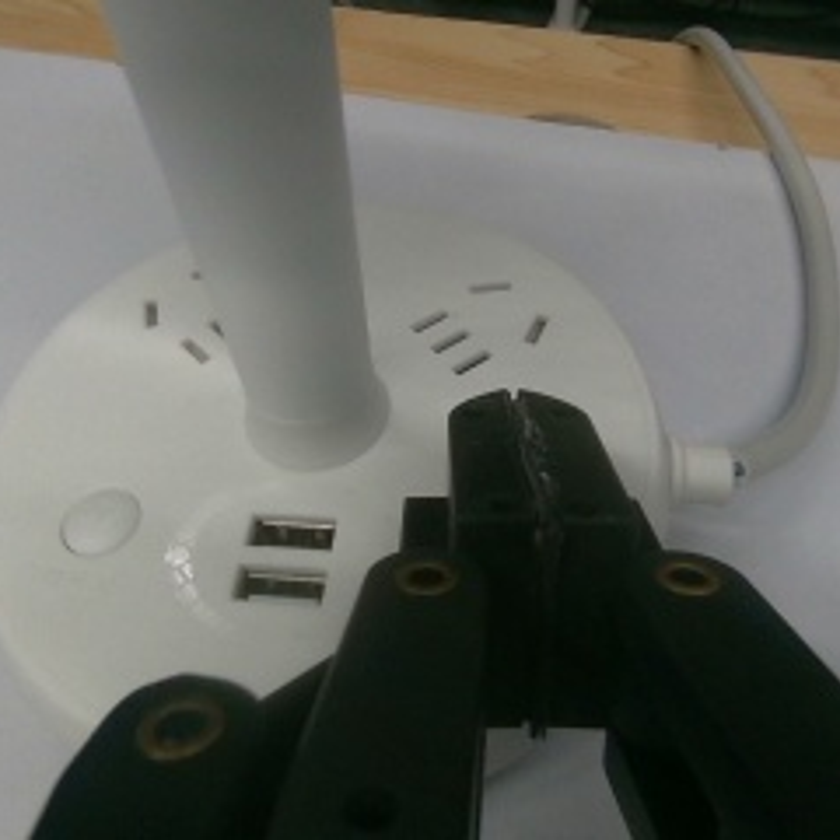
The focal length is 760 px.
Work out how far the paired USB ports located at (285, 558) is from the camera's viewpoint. Roughly 11.4 cm
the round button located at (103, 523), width Roughly 1.2 cm
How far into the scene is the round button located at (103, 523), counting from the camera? Roughly 11.9 cm
